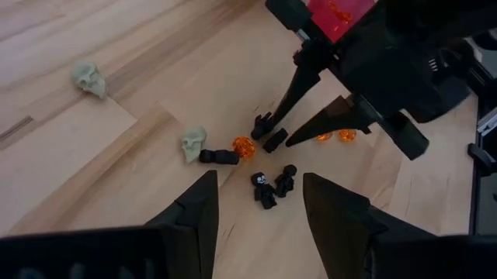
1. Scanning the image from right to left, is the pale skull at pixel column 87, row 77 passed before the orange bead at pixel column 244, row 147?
No.
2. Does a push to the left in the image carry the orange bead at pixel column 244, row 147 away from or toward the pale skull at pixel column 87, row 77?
Toward.
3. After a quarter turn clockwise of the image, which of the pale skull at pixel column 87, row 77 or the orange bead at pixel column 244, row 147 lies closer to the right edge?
The pale skull.
